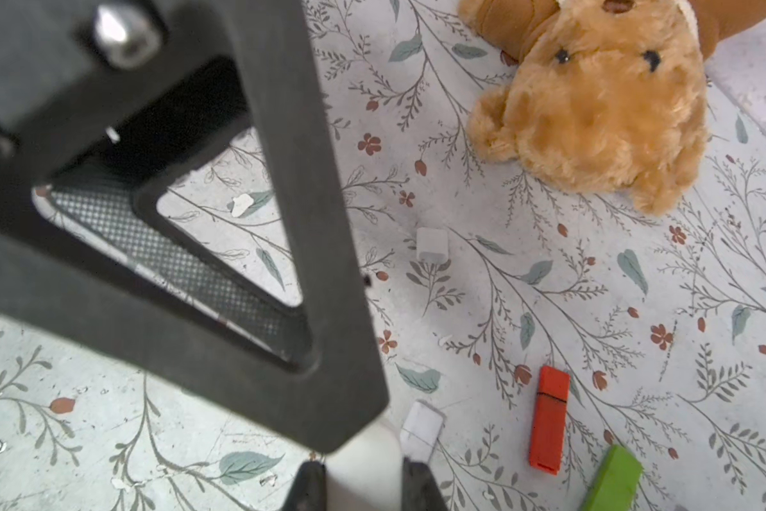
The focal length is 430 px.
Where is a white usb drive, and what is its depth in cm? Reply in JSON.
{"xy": [370, 468], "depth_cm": 9.1}
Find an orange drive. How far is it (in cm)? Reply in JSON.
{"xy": [546, 418], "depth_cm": 25.4}
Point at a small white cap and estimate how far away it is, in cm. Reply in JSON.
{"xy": [432, 244], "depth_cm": 28.1}
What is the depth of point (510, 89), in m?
0.29
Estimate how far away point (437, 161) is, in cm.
31.1
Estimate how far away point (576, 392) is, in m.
0.27
